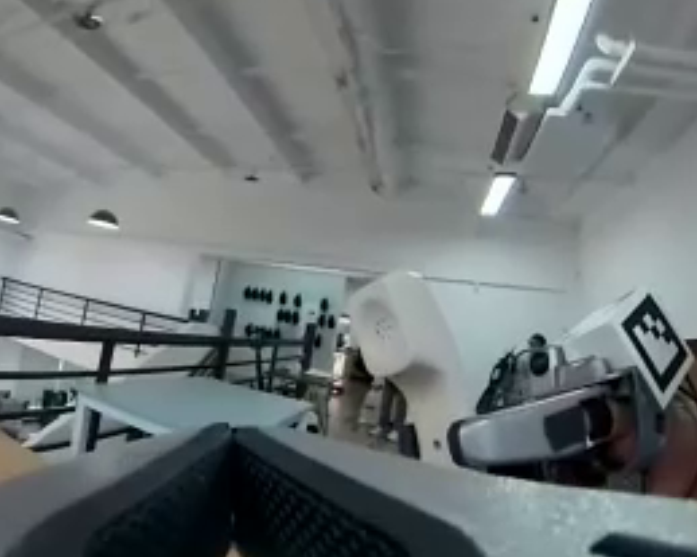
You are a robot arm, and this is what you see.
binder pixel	binder not visible
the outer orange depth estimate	outer orange not found
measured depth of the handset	0.23 meters
